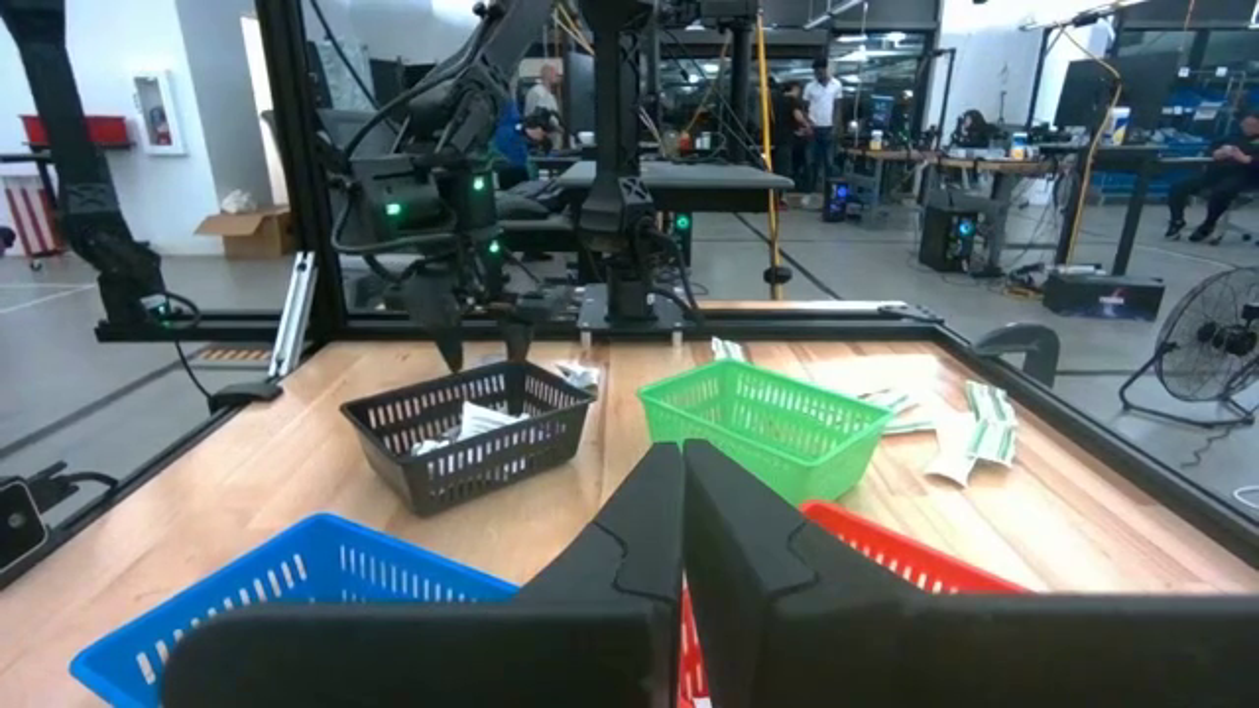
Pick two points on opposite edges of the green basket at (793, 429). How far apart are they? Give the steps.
Actual size ≈ 17.0 cm
Edge pixels: (639, 391), (866, 465)
Size in the image = sqrt((866 - 639)^2 + (465 - 391)^2) = 239 px
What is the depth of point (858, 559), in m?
0.07
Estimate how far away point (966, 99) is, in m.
3.82
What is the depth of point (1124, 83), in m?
3.28
